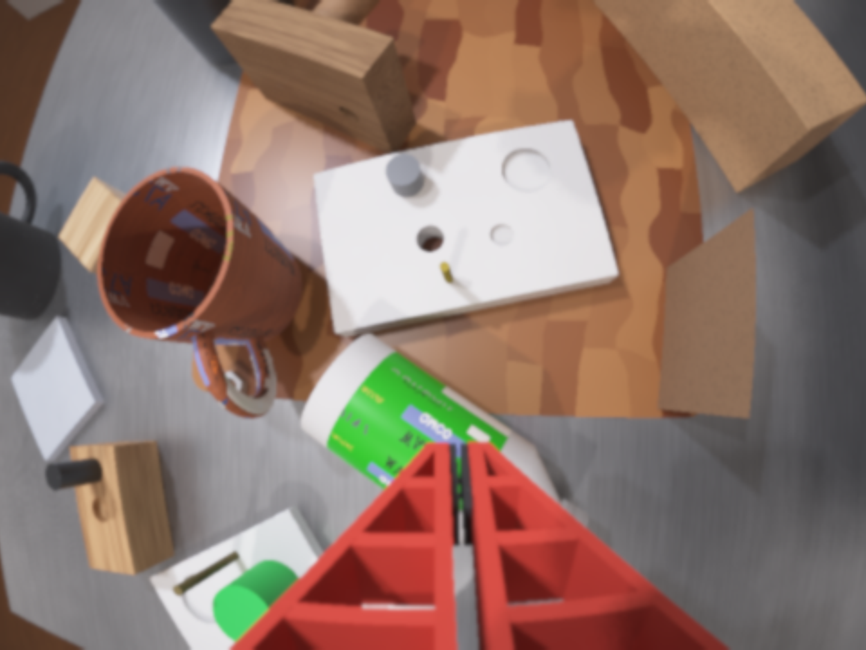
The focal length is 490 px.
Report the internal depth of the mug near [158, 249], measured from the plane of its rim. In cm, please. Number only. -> 9
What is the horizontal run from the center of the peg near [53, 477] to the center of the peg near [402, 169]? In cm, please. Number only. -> 24
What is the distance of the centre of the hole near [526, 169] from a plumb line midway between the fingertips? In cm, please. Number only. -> 13
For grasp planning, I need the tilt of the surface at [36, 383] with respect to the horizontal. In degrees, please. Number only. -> 0
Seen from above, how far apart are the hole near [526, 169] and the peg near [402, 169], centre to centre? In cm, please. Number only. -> 6
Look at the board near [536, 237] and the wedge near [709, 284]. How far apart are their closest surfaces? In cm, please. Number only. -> 3
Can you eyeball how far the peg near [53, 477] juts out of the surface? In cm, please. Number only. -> 3
